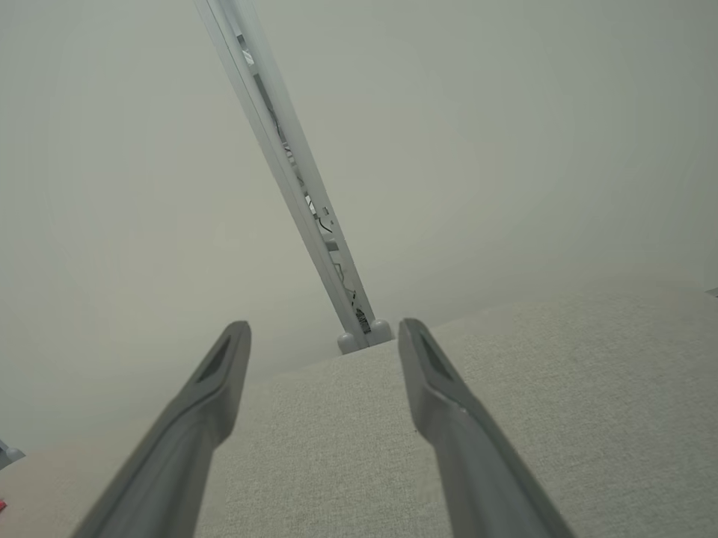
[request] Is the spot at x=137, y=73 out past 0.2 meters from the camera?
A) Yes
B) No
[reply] A)
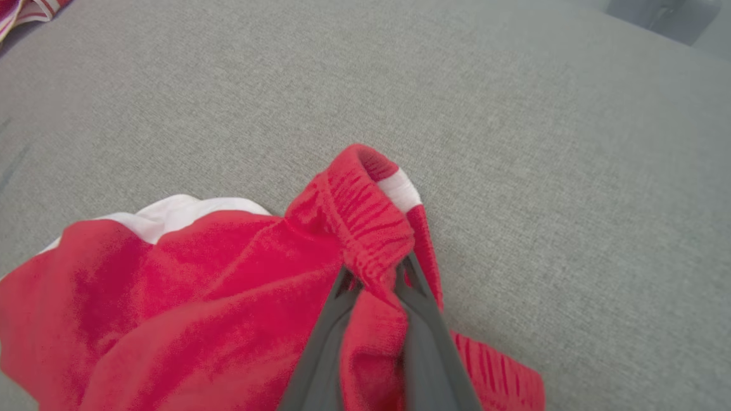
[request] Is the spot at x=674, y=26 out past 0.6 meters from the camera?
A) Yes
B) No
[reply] B)
